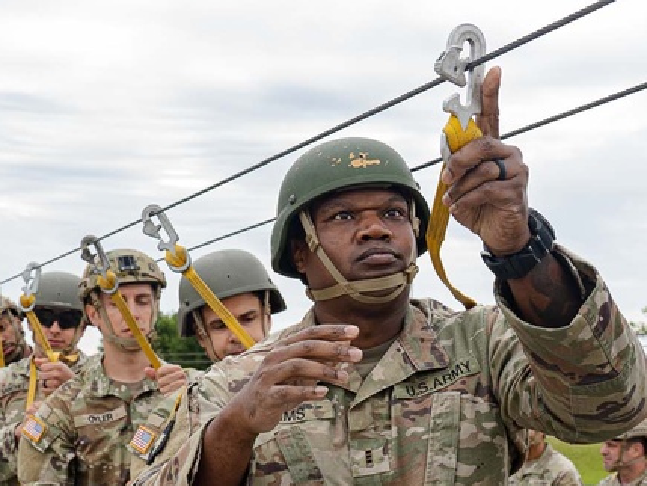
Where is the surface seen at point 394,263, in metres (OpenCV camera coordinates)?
(0.16, 0.05, 2.58)

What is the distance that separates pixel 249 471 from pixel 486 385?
22.4 inches

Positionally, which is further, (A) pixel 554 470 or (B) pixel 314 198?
(A) pixel 554 470

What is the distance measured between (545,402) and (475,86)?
679mm

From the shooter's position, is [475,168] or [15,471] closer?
[475,168]

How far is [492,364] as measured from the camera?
256 centimetres

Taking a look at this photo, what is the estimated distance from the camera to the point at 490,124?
2.06 m

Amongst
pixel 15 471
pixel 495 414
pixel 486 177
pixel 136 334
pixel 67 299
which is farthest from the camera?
pixel 67 299

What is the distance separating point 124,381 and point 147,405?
17 cm

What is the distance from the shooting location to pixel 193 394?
2.80 meters

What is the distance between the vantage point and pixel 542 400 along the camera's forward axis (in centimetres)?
233

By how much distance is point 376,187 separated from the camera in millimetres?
2682

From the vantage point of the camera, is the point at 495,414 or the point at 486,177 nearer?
the point at 486,177

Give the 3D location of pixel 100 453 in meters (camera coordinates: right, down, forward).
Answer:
(-0.98, 0.93, 4.82)

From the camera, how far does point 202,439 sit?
2385mm

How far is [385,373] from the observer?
2547 millimetres

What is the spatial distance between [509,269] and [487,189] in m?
0.16

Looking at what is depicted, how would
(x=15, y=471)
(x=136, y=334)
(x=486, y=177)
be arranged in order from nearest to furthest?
(x=486, y=177)
(x=136, y=334)
(x=15, y=471)

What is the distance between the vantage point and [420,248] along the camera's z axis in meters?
2.93

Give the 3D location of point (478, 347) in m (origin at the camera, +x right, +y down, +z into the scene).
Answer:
(0.35, 0.24, 2.60)

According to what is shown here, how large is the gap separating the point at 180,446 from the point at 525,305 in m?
0.98

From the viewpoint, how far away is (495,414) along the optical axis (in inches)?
99.3

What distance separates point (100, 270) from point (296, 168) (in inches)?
92.8
